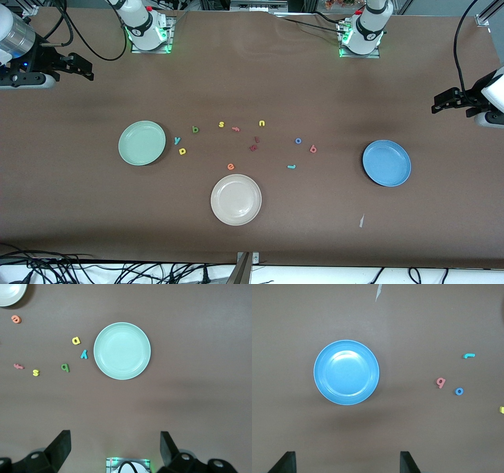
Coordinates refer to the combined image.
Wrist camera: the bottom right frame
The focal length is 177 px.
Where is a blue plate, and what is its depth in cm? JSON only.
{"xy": [346, 372], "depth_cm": 55.0}
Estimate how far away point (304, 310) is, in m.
0.521
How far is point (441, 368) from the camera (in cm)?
56.2
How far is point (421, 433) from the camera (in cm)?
59.8
